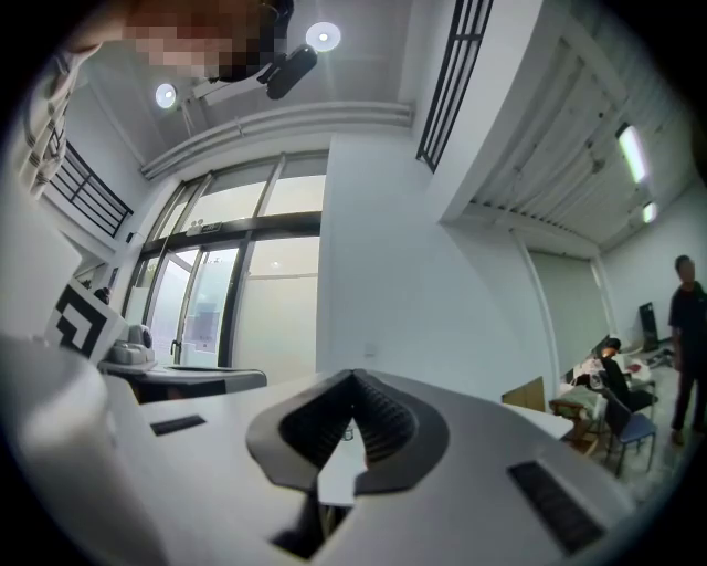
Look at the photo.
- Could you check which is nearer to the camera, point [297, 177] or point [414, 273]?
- Point [414, 273]
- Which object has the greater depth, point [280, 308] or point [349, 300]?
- Point [280, 308]
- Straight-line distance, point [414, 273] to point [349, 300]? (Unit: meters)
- Approx. 0.56 m
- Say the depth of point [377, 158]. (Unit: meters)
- Approx. 1.88 m
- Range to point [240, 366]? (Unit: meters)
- Approx. 1.25 m
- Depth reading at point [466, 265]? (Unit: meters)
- Approx. 1.35 m
